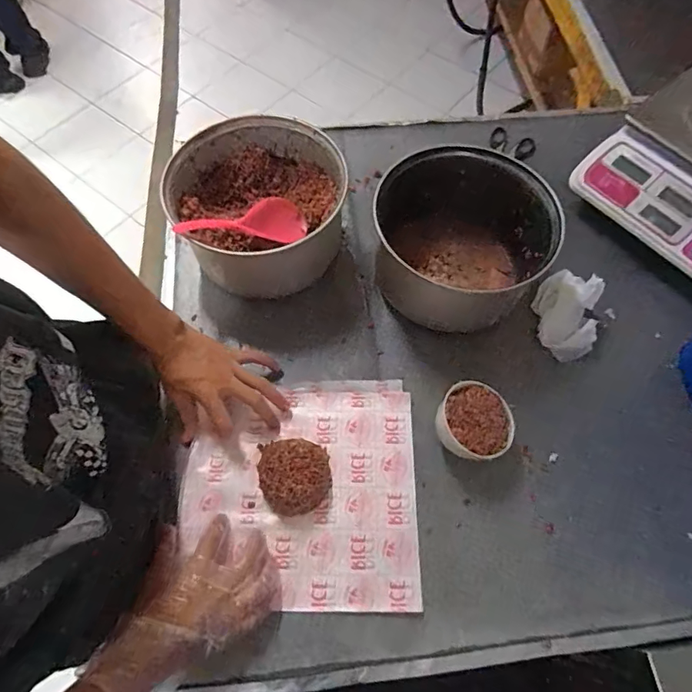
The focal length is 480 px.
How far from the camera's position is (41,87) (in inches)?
78.37

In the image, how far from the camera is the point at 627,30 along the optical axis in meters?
1.140

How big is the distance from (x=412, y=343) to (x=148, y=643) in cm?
43.9

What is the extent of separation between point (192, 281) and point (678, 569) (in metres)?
0.704

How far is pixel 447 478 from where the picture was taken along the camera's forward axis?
1.882 feet

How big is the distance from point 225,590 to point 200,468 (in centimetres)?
15.3

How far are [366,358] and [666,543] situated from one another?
40.6cm

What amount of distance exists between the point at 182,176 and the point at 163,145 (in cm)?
155.0

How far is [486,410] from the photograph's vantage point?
21.89 inches

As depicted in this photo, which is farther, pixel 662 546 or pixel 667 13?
pixel 667 13

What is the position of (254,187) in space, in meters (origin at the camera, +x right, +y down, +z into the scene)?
(-0.136, -0.235, 0.710)

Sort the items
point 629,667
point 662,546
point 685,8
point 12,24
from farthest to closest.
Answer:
point 12,24
point 685,8
point 662,546
point 629,667

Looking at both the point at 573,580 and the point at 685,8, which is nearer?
the point at 573,580

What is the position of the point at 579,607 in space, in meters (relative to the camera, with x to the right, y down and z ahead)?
(0.250, 0.281, 0.512)

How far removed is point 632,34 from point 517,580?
4.193 ft

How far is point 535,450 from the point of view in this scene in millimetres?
589

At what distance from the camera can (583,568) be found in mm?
530

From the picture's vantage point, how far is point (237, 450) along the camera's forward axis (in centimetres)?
58.5

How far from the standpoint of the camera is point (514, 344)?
633 millimetres

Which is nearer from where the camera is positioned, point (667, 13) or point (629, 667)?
point (629, 667)

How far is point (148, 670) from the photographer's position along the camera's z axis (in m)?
0.429

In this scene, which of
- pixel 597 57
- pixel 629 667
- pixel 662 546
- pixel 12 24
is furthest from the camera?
pixel 12 24

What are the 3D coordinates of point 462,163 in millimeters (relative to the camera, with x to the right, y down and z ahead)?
(159, -250, 653)
